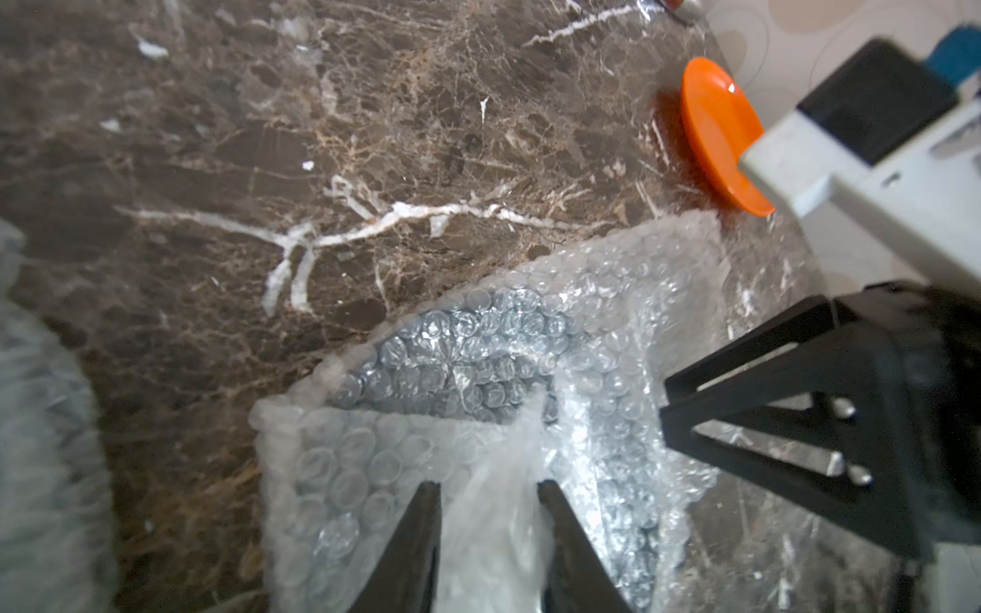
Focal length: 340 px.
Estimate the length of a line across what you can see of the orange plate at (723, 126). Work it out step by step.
Physical size: about 14.7 cm
Edges: (691, 60), (763, 216)
Size in pixels = sqrt((763 - 691)^2 + (216 - 60)^2) = 172 px
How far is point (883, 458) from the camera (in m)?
0.105
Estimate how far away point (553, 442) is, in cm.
14.7
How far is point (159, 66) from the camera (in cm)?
11.7
